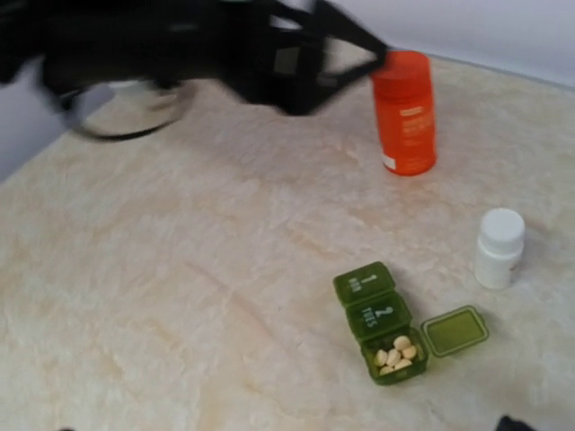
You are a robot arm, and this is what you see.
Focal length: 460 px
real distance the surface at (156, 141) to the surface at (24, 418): 37.3 centimetres
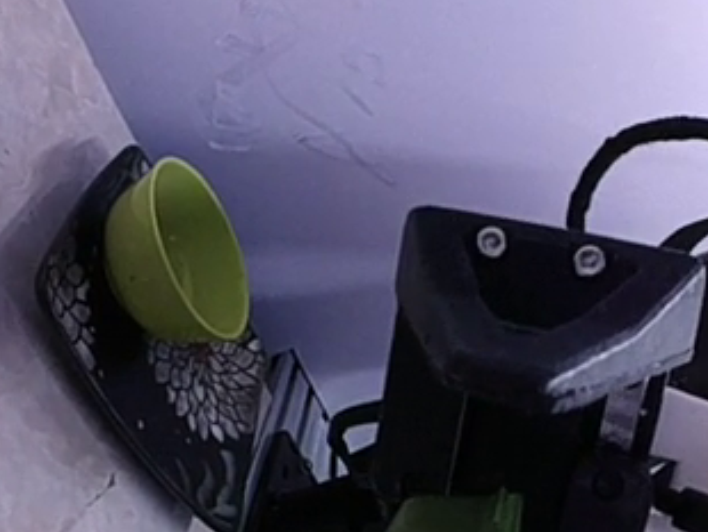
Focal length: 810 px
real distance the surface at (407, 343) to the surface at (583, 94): 50.3 centimetres
